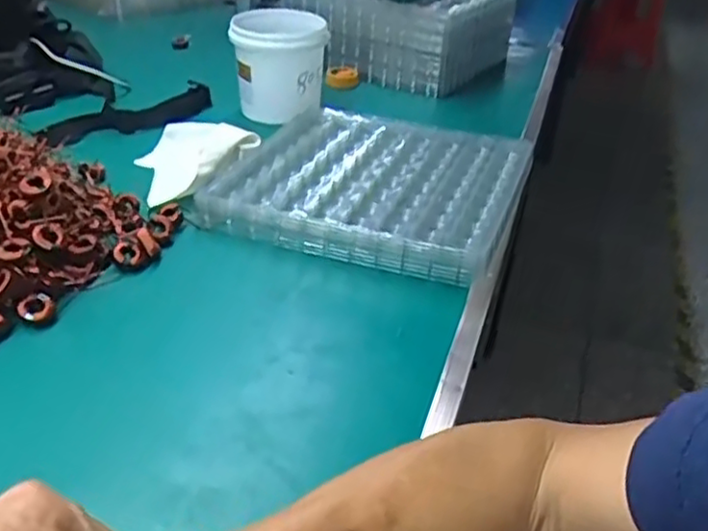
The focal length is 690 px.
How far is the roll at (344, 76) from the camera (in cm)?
112.3
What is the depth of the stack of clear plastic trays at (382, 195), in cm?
76.5
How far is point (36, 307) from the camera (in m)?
0.56
